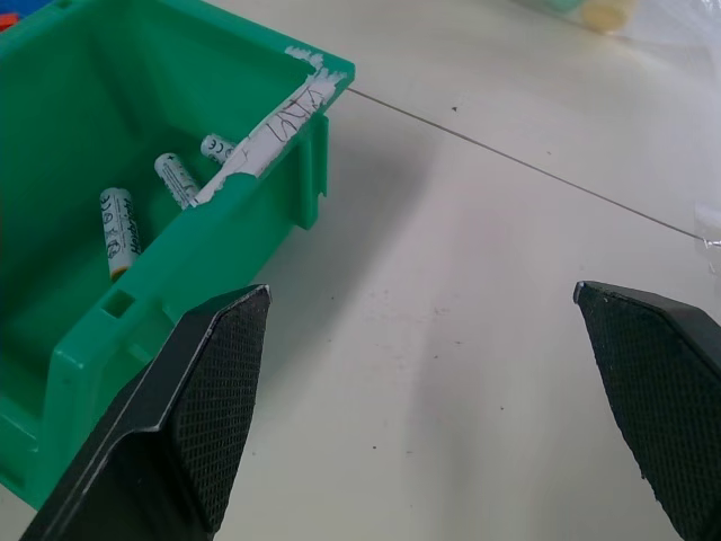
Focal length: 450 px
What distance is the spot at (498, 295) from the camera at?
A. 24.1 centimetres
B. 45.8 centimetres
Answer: A
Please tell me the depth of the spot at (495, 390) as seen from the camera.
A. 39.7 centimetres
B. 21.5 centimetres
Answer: B
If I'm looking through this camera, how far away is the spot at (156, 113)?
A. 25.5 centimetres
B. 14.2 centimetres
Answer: A
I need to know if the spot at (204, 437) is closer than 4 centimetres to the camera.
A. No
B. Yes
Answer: A
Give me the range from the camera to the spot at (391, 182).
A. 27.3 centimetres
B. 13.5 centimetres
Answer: A
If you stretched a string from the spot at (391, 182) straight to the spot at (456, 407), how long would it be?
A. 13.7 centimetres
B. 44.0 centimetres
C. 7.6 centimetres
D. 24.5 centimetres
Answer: A
